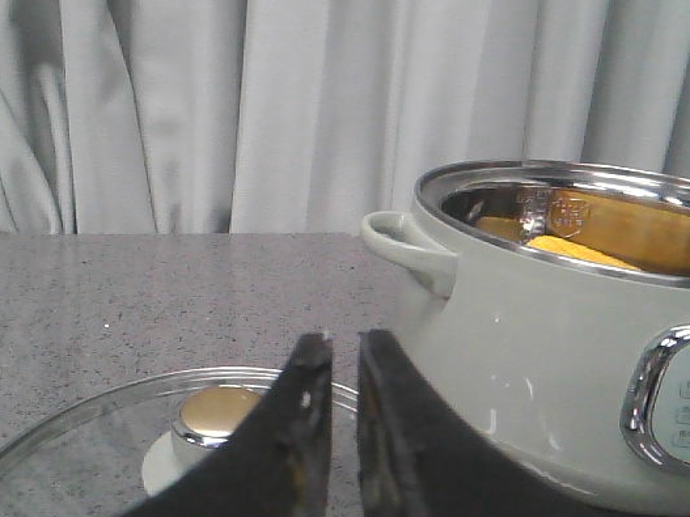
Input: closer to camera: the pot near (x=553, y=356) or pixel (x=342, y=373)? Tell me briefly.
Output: Closer: the pot near (x=553, y=356)
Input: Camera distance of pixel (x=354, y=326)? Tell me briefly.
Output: I'd estimate 51.8 cm.
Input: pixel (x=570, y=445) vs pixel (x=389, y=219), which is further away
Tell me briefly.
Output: Pixel (x=389, y=219) is further.
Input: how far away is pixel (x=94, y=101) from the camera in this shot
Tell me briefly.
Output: Approximately 61.0 cm.
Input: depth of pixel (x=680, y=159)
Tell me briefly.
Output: 80.1 cm or so.
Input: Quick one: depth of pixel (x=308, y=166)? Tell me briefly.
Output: Roughly 68.1 cm from the viewpoint.
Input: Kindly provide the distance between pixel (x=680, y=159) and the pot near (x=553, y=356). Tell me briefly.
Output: It comes to 61.5 cm.
